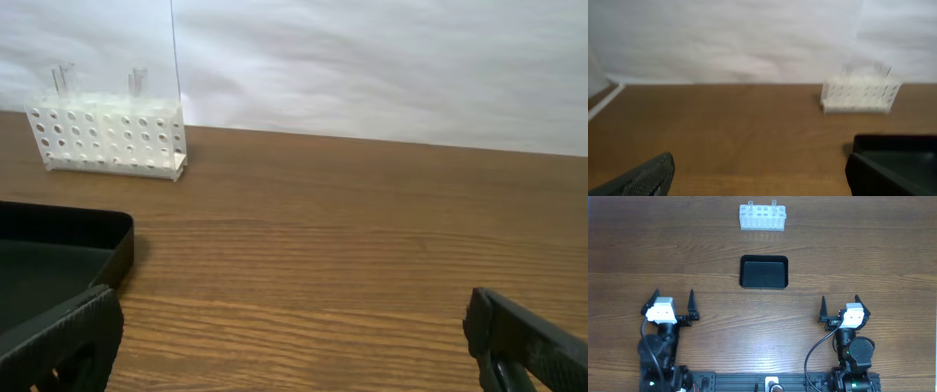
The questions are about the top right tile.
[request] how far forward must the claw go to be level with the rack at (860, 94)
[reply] 35.7 cm
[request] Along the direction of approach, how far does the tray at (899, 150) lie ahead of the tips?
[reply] 21.6 cm
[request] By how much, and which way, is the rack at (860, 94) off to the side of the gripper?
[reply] right 24.0 cm
